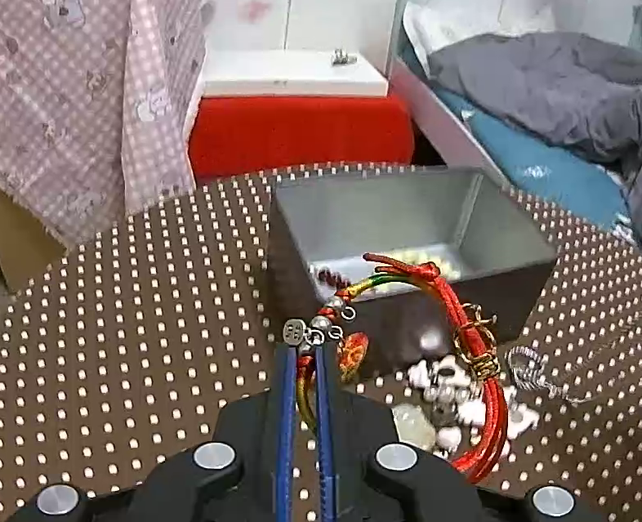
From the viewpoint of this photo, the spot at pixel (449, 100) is 134.1 cm away.
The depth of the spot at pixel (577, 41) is 140.5 cm.
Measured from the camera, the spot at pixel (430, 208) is 32.4 cm away.
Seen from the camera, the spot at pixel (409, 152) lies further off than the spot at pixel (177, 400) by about 133.0 cm.
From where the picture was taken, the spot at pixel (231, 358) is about 26.6 cm away.
